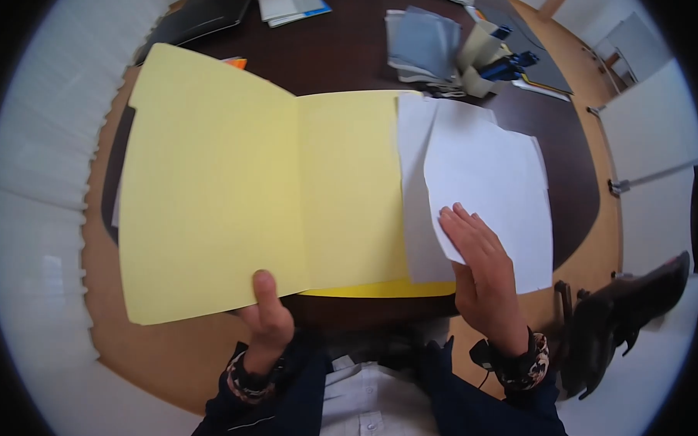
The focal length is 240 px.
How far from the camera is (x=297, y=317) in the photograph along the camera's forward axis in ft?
1.41

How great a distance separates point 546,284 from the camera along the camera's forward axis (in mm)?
314

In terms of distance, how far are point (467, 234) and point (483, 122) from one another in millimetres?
243

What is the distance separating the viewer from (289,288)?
29.1cm

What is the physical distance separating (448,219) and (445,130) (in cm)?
16.2

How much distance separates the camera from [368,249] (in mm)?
323

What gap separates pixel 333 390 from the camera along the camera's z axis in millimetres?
306

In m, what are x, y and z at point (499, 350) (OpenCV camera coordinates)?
(0.190, 0.167, 0.220)

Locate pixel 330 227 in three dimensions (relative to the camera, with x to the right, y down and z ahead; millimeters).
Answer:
(-25, 12, 321)

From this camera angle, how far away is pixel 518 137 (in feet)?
1.13

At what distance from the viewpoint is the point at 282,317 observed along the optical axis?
0.739 ft

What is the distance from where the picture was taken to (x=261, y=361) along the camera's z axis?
24.9cm

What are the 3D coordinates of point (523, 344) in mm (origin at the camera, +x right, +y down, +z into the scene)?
(215, 156, 202)

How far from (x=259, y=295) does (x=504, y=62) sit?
0.45 metres

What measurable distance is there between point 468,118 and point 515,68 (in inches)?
4.99

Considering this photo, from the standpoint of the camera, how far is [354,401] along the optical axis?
294 mm
